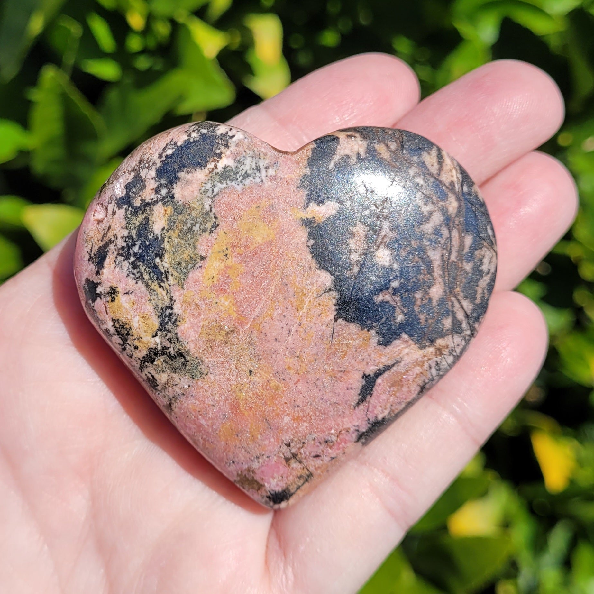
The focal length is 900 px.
Where along the depth axis is the yellow leaf @ 267,56, counting from the camera?
Answer: roughly 10.9 inches
Given 5 inches, is the sunlit leaf @ 63,130 nearer the camera than that? True or false?
Answer: false
At what distance from the camera does the surface at 109,70 appear?
Answer: roughly 10.3 inches
Does the surface at 189,157 appear deeper in the image than the surface at 529,187? True or false?
Answer: false
please estimate depth for the surface at 74,106
Answer: roughly 9.7 inches
